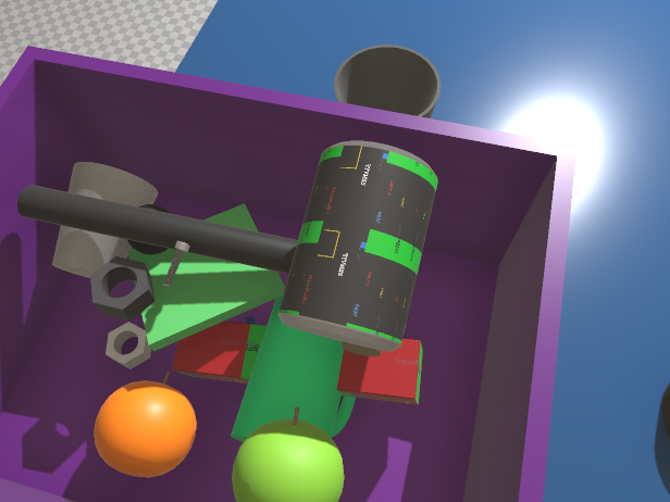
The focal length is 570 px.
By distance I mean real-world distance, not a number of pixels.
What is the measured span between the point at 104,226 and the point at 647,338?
0.445 metres

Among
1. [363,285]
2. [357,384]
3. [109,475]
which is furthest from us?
[109,475]

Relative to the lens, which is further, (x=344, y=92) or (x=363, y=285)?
(x=344, y=92)

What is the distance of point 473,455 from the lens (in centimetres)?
42.7

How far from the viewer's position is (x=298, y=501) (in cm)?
30.0

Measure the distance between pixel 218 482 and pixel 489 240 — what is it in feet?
0.960

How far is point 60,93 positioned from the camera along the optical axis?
451 millimetres

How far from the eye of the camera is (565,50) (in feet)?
2.065

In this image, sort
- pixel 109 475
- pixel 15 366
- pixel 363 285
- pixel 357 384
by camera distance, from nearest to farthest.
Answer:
pixel 363 285 < pixel 357 384 < pixel 109 475 < pixel 15 366

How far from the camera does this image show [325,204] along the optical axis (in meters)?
0.320

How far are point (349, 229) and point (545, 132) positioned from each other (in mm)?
360

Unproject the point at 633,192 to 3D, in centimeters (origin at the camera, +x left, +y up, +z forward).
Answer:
(-28.6, 5.6, 54.6)

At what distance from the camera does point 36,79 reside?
0.425 m

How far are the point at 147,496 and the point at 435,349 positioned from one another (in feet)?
0.841

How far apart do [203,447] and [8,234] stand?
22.3 centimetres

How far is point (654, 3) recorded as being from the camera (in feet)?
2.154

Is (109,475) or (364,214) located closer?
(364,214)

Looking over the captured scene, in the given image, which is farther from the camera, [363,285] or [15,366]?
[15,366]

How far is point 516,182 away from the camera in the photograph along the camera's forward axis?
39.9 centimetres

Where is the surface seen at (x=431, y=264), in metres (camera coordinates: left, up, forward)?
(-0.087, -0.012, 0.516)

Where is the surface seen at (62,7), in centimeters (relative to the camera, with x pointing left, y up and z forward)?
(88.0, 78.9, 182.9)

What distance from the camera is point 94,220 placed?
0.404 m

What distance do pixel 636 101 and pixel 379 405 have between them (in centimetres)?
41.8
